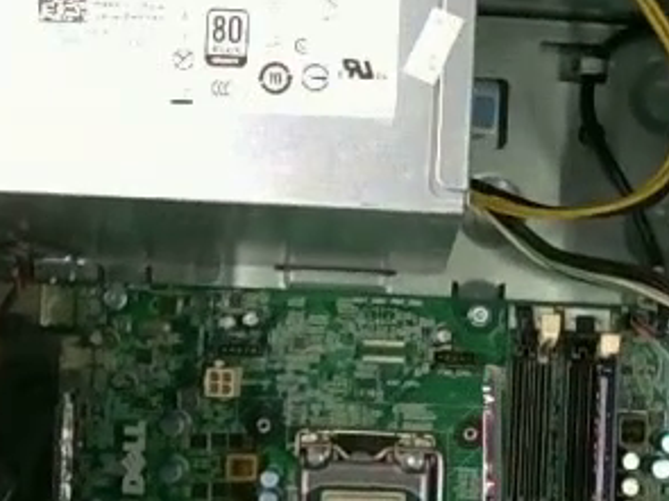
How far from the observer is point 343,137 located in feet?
0.63

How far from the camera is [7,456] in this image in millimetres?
268

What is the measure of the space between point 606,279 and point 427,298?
2.59 inches

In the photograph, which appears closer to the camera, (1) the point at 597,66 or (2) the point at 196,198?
(2) the point at 196,198

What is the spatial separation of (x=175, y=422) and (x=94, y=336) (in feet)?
0.14

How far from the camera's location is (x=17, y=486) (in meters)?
0.28

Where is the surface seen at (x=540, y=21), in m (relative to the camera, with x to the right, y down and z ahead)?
(0.079, -0.087, 0.348)

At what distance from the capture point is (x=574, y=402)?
313mm

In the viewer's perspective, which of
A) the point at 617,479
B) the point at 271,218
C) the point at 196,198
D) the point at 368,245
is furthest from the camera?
the point at 617,479

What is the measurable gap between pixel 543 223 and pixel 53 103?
0.638 feet

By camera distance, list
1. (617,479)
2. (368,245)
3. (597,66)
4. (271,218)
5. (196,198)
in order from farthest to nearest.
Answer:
(597,66) → (617,479) → (368,245) → (271,218) → (196,198)

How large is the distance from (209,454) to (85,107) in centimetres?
16.8

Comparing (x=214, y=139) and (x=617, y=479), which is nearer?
(x=214, y=139)

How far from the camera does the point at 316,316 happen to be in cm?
33.2

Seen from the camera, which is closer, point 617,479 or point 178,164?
point 178,164

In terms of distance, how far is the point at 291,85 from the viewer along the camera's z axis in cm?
19.5

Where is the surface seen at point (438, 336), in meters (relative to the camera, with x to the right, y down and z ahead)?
(0.037, 0.031, 0.316)

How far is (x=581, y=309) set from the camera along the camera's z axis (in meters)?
0.32

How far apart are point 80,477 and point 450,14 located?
22.5 centimetres

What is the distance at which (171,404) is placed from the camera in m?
0.33

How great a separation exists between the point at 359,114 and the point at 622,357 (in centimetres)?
17.6

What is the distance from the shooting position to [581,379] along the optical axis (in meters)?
0.31

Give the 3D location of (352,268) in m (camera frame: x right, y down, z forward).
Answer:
(0.007, 0.007, 0.336)
